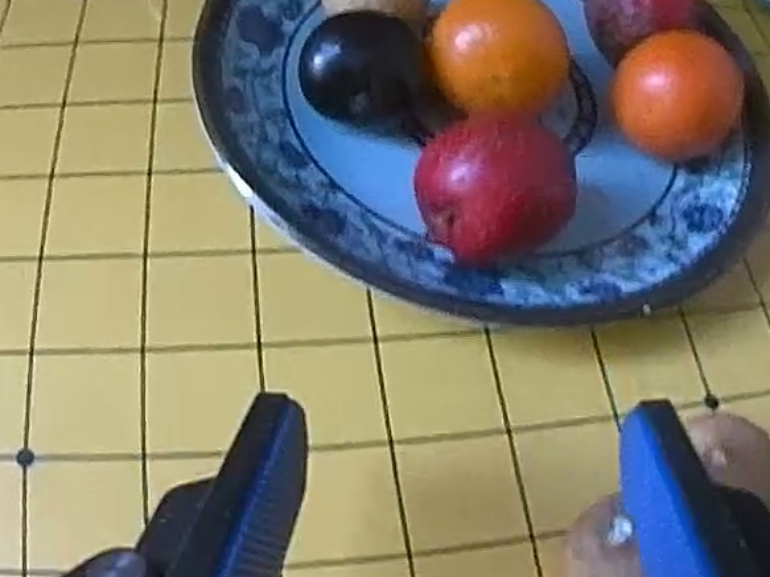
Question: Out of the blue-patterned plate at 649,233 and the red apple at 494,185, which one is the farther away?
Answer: The blue-patterned plate.

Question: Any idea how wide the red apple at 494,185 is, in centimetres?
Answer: Approx. 3.1 centimetres.

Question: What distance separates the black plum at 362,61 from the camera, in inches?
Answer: Approx. 6.8 inches.

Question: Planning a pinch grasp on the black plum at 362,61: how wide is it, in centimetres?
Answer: Approx. 2.8 centimetres.

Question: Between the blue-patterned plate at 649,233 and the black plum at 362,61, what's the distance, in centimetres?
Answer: Approx. 7.6 centimetres.

